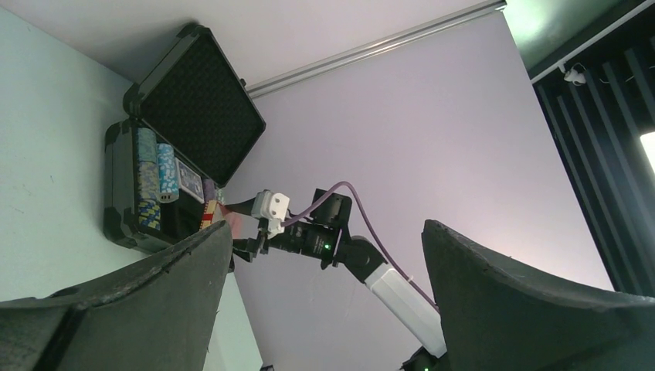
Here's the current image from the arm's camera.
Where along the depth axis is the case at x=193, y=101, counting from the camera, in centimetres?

64.4 centimetres

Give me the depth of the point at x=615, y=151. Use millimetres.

1927 millimetres

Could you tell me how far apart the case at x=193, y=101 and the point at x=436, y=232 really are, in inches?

24.7 inches

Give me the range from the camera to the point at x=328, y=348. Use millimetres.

880 millimetres

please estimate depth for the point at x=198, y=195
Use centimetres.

67.6 centimetres

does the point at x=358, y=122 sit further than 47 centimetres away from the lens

yes

